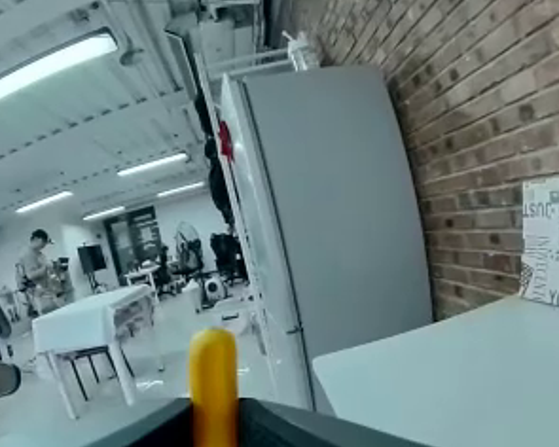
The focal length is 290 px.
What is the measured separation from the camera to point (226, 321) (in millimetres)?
2636

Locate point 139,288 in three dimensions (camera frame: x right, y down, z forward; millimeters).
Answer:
(-1094, 504, 2013)

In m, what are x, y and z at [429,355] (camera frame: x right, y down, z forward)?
(0.277, 0.226, 0.468)

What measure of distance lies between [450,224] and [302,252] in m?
0.509

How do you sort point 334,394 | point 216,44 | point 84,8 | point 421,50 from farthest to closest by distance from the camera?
point 216,44 → point 84,8 → point 421,50 → point 334,394

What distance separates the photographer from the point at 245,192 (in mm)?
1085

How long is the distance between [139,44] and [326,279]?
2.604 meters

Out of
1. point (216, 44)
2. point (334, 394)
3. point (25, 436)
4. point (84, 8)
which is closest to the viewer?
point (334, 394)

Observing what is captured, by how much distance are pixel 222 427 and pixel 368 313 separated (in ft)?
2.997

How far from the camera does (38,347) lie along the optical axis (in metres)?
1.308

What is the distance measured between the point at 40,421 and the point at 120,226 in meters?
2.855

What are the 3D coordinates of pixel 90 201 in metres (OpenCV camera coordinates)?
(-2.753, -0.390, 3.626)

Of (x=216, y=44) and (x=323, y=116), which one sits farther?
(x=216, y=44)

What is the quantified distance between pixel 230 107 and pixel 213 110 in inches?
20.73

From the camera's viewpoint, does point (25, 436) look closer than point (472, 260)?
No

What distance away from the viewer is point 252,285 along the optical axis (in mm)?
1385

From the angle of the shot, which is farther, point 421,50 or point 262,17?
point 262,17

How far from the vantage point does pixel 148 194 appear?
12.517ft

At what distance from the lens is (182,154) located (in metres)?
3.828

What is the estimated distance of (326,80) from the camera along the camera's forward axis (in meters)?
0.930

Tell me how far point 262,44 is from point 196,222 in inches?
102.40

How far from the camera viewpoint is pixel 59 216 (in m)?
3.478

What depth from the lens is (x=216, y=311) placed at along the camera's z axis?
2.805 m
